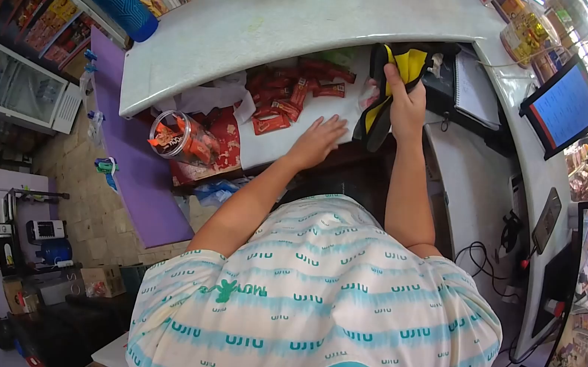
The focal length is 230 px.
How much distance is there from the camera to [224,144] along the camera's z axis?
0.564m

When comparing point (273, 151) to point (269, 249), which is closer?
point (269, 249)

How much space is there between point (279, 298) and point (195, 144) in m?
0.348

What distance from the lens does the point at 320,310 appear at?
19.1 centimetres

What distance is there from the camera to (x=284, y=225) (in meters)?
0.333

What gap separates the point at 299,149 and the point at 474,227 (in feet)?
1.803

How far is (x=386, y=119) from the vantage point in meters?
0.317

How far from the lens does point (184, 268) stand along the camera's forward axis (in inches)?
9.48

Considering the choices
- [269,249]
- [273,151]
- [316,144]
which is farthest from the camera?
[273,151]

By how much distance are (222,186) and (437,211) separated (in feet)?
2.992

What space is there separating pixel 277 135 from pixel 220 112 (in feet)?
0.551

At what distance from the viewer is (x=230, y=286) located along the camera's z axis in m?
0.202

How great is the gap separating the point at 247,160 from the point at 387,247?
403 millimetres

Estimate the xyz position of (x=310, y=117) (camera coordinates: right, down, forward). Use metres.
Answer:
(0.044, -0.177, 0.600)

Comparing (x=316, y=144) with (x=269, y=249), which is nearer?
(x=269, y=249)

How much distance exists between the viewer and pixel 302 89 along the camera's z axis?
1.694ft

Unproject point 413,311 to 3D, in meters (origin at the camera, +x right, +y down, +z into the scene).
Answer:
(0.109, 0.117, 0.164)

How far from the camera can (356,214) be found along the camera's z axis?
40.0cm

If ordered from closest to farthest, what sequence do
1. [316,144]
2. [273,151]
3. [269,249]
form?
[269,249] < [316,144] < [273,151]

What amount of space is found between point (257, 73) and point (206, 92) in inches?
5.68

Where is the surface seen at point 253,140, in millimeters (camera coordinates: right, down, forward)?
(-101, -108, 557)

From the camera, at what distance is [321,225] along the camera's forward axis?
31.1 cm
